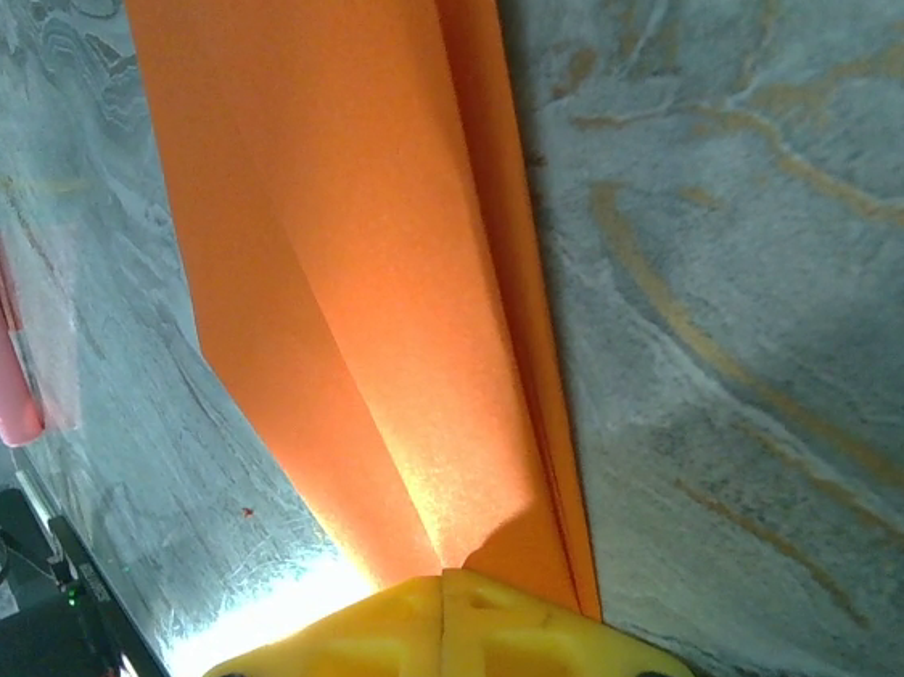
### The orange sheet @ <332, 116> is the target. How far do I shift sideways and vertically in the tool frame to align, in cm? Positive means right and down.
[-1.4, -6.7]

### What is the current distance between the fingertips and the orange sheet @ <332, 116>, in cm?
7.0

